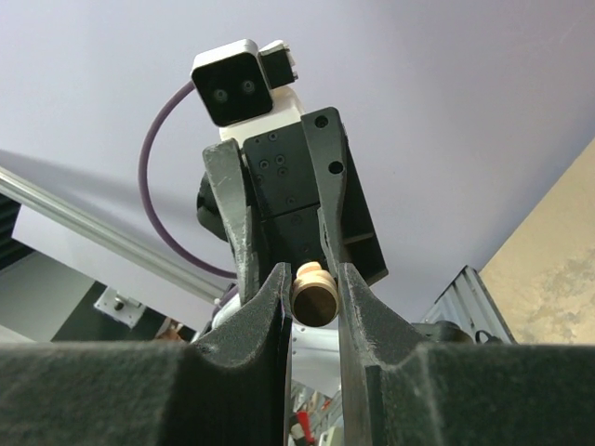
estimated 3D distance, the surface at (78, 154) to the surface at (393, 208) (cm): 57.3
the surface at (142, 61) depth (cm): 66.5
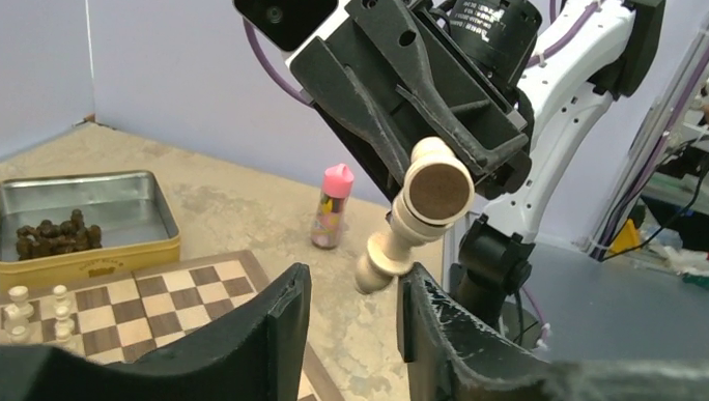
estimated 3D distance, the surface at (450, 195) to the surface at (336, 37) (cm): 14.0
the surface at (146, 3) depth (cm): 81.5
